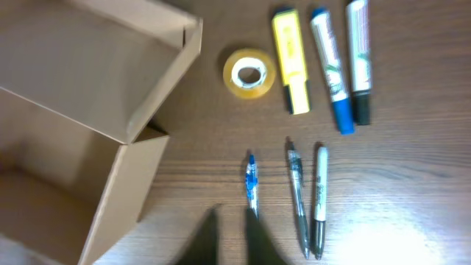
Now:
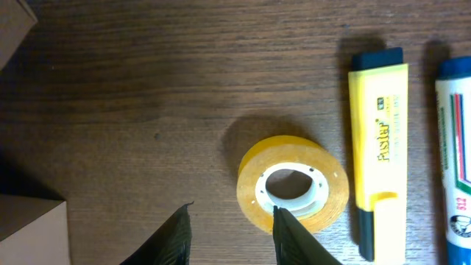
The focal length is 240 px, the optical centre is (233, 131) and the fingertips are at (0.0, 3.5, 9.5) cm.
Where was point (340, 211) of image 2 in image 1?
[273, 82]
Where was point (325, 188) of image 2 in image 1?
[265, 72]
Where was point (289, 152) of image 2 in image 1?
[246, 53]
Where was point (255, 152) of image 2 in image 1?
[230, 56]
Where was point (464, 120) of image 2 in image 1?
[321, 36]
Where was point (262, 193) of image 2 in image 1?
[235, 77]
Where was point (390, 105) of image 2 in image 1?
[289, 30]
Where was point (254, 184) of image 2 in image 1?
[231, 71]
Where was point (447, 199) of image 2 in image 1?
[325, 78]
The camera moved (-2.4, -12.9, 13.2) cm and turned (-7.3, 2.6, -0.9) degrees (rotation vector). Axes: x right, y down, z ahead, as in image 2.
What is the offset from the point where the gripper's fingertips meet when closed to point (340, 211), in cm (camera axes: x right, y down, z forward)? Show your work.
In image 1: (273, 82)
Lens distortion: small
Corrected for the turn = (273, 82) rotated by (7.3, -2.6, 0.9) degrees = (264, 50)
Shift in y = 50 - 211 = -161 px
Pixels from centre = 50 - 131 = -81 px
Depth = (focal length × move down - pixels from centre × move ahead) / shift = (240 × (-12.9) - (-81) × 13.2) / (-161) = (-3096 - (-1069.2)) / (-161) = -2026.8 / (-161) = 12.6 cm
Right of the camera = (x - centre x) × depth / focal length = (340 - 233) × 12.6 / 240 = 5.6 cm
Down from the camera = (y - centre y) × depth / focal length = (211 - 131) × 12.6 / 240 = 4.2 cm
From the fingertips = (right, down, depth) - fingertips = (5.6, 4.2, 12.6) - (0.0, 3.5, 9.5) = (5.6, 0.7, 3.1) cm
Would the fingertips close on that exact spot? no
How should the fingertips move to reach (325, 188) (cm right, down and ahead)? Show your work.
In image 1: (265, 72)
Lens distortion: small
Corrected for the turn = (265, 72) rotated by (7.3, -2.6, 0.9) degrees = (256, 39)
Shift in y = 39 - 188 = -149 px
Pixels from centre = 39 - 131 = -92 px
Depth = (focal length × move down - pixels from centre × move ahead) / shift = (240 × (-12.9) - (-92) × 13.2) / (-149) = (-3096 - (-1214.4)) / (-149) = -1881.6 / (-149) = 12.6 cm
Right of the camera = (x - centre x) × depth / focal length = (325 - 233) × 12.6 / 240 = 4.8 cm
Down from the camera = (y - centre y) × depth / focal length = (188 - 131) × 12.6 / 240 = 3.0 cm
From the fingertips = (right, down, depth) - fingertips = (4.8, 3.0, 12.6) - (0.0, 3.5, 9.5) = (4.8, -0.5, 3.1) cm
Would the fingertips close on that exact spot? no
